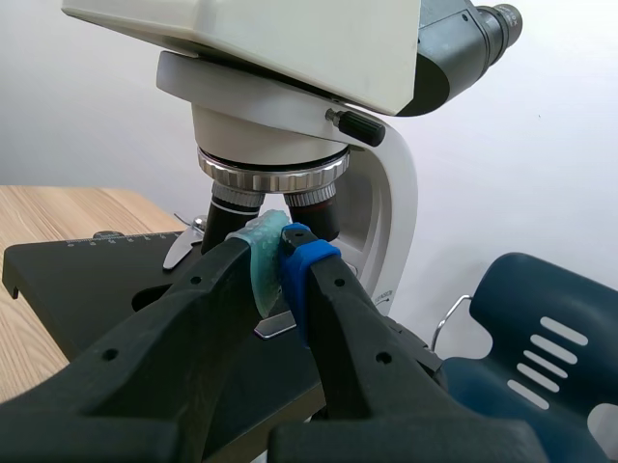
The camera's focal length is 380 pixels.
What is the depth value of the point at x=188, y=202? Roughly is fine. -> 126 centimeters
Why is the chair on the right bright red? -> The chair isn't red; it's dark blue.
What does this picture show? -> A gripper with one teal and one blue fingertip is in front of a white microscope with a black stage, with a wooden surface on the left and a dark blue chair on the right.
